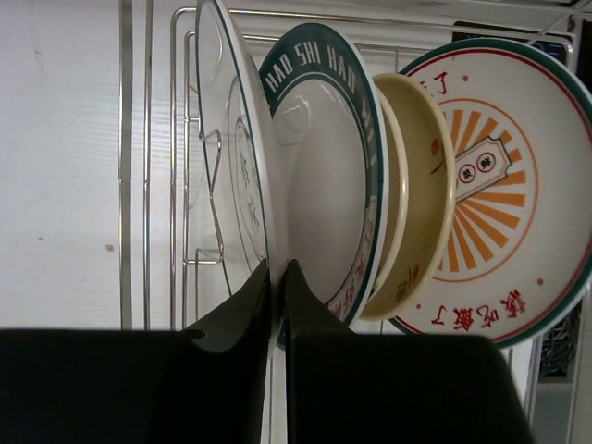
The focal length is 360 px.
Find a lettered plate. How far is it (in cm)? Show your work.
Position in the image: (319, 90)
Edges: (309, 24), (358, 313)
Size in the image = √((358 - 309)² + (313 - 24)²) = 293 px
Real size ≈ 13.4 cm
Depth = focal length · real size / size in the image = 360 · 13.4 / 293 = 16.5 cm
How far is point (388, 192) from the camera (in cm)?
13.6
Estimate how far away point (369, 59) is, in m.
0.301
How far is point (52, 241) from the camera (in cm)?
29.6
